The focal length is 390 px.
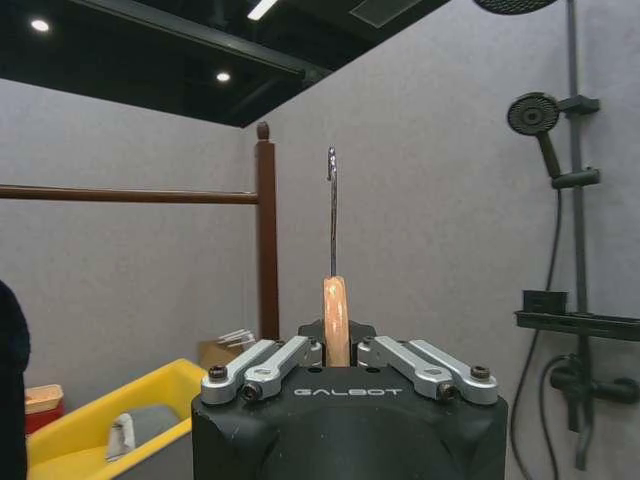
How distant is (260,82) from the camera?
5106 millimetres

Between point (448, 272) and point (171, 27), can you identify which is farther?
point (171, 27)

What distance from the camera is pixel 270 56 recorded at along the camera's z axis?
14.360ft

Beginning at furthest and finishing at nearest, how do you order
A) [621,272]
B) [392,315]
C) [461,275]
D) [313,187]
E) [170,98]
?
1. [170,98]
2. [313,187]
3. [392,315]
4. [461,275]
5. [621,272]

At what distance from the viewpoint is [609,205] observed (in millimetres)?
1019

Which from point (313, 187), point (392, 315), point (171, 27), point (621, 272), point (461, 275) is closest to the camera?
point (621, 272)

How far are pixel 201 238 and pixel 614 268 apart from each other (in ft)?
6.988

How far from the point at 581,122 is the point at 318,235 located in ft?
4.056

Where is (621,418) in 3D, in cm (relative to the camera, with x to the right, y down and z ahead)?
(77.4, 44.7, 99.2)

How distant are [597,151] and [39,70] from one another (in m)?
5.588

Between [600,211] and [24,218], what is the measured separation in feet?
7.966

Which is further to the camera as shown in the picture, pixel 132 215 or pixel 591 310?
pixel 132 215

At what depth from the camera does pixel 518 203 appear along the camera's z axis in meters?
1.208

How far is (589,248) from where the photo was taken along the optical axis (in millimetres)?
1053

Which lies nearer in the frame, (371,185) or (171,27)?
(371,185)

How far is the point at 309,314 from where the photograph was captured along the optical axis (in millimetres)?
2076

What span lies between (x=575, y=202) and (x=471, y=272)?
15.66 inches

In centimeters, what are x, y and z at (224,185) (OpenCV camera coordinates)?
(-60.6, -37.7, 258.3)

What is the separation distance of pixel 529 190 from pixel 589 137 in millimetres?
202

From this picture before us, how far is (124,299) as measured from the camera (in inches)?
87.91

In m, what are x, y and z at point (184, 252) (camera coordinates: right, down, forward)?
(-0.824, 0.062, 2.445)

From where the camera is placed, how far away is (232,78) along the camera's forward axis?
5378 millimetres

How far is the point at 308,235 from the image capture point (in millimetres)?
2101
